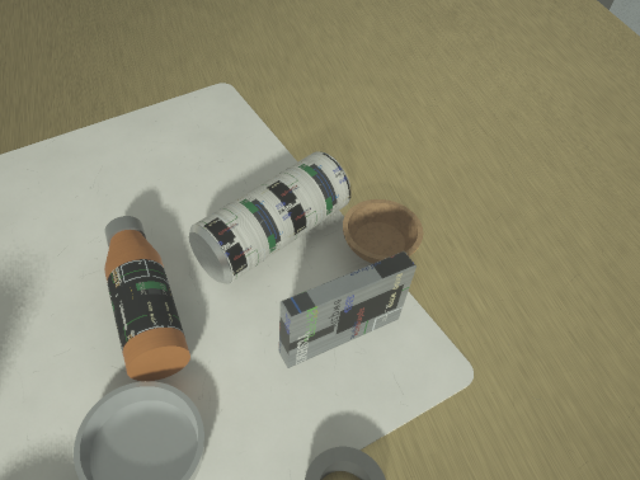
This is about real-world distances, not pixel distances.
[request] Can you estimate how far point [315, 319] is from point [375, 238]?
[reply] 5.2 inches
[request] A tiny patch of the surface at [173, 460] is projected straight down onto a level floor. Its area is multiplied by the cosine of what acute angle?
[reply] 0°
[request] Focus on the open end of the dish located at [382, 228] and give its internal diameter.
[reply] 2.2 inches
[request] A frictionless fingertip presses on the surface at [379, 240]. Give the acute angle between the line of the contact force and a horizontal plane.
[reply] 90°
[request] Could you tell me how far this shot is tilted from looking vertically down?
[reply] 40°
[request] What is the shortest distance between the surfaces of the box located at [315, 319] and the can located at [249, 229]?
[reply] 2.4 inches
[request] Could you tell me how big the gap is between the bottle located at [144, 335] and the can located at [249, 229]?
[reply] 1.0 inches
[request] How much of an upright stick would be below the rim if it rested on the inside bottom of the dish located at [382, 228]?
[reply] 0.6 inches
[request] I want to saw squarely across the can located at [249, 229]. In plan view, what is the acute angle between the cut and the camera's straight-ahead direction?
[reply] 43°
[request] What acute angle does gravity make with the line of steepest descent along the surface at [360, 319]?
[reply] 0°
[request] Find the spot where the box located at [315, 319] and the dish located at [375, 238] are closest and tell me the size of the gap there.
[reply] 1.1 inches
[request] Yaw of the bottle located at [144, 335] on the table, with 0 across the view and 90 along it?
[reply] 67°
